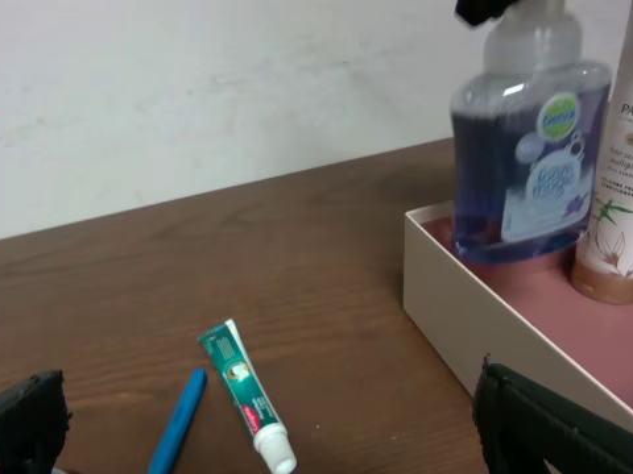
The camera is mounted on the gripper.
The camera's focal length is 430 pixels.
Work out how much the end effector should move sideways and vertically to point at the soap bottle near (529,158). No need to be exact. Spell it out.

right: six inches, up: zero inches

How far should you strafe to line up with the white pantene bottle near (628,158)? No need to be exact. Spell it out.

right: nine inches

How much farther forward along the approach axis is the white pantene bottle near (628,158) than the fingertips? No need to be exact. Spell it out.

eight inches

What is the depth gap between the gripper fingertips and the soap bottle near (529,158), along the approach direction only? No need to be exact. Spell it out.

six inches

